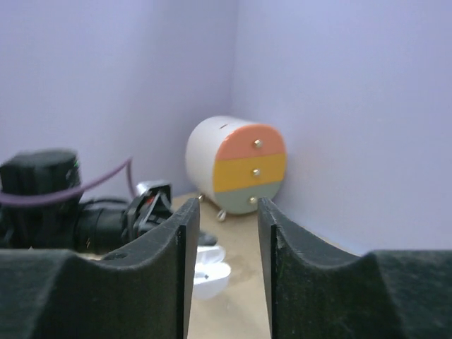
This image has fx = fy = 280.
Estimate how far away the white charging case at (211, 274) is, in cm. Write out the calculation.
Actual size ~ 5.2 cm
Endpoints: (210, 297), (214, 246)
Apparent size = sqrt((214 - 210)**2 + (297 - 246)**2) = 51 px
Depth = focal length * actual size / apparent size = 280 * 5.2 / 51 = 28.5 cm
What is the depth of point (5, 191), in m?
0.28
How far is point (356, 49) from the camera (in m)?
0.58
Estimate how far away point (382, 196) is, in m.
0.59
